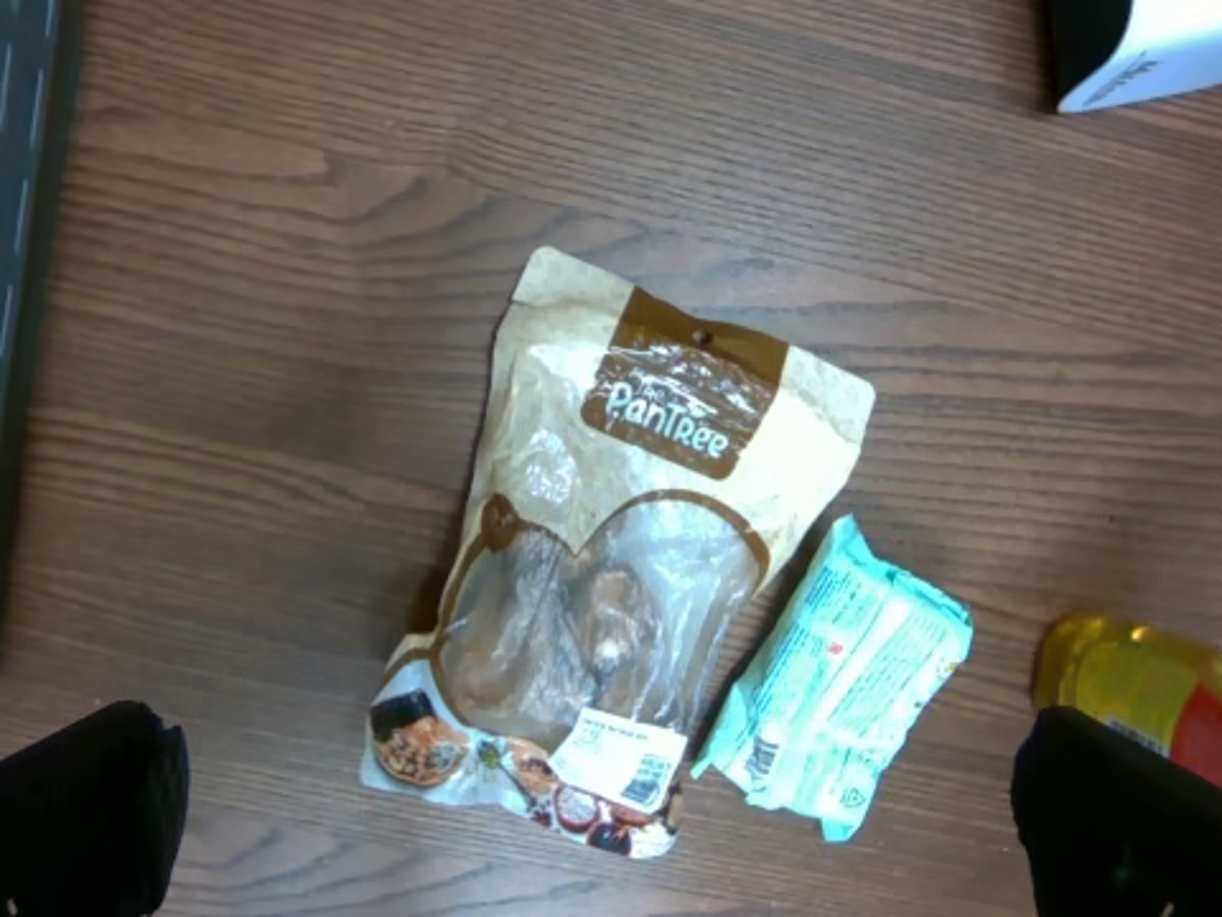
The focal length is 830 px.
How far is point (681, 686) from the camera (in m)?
0.338
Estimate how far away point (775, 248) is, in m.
0.349
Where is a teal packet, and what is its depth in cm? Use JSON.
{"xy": [854, 663], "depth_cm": 33.9}
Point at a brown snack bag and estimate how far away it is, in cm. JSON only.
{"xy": [673, 429], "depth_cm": 33.7}
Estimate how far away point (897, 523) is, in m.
0.365
